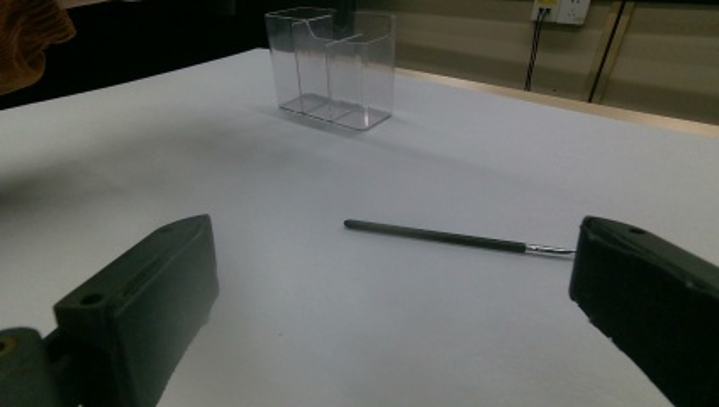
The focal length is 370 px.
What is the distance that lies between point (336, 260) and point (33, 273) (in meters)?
0.184

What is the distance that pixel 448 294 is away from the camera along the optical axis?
201 mm

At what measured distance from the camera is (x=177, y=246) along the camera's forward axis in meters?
0.070

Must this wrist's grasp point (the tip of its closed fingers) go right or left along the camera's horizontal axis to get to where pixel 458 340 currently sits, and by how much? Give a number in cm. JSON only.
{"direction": "right", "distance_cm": 3.9}

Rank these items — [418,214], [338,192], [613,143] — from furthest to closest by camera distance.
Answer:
[613,143]
[338,192]
[418,214]

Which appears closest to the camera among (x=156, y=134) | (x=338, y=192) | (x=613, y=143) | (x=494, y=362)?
(x=494, y=362)

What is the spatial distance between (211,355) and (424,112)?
1.066 feet

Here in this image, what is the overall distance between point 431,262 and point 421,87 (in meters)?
0.320

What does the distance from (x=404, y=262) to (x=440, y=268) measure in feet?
0.070

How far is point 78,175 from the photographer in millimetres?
318

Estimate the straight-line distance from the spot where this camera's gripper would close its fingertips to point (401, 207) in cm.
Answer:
15.7

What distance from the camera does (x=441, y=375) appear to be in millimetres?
163

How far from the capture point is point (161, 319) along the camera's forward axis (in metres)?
0.064

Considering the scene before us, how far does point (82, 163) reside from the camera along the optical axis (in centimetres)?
33.5

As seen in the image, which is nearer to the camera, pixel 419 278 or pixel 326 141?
pixel 419 278

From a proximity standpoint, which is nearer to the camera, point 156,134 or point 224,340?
point 224,340

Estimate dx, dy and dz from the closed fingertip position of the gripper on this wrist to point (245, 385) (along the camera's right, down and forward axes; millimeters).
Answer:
(-59, 74, 49)

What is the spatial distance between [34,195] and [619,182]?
0.464 meters

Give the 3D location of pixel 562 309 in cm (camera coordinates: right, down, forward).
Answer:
(10.6, 5.6, 19.0)

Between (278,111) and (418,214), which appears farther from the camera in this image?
(278,111)

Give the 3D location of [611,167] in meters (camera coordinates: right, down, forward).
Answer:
(0.211, -0.030, 0.306)

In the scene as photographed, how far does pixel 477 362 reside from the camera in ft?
0.550

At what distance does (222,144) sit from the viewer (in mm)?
357

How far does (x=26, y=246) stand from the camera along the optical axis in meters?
0.242

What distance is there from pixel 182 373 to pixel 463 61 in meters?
1.603

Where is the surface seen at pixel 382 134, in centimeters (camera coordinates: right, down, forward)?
(2.3, -6.7, 36.7)

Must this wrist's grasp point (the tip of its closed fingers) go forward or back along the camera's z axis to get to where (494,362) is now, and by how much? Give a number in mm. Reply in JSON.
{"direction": "forward", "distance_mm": 55}
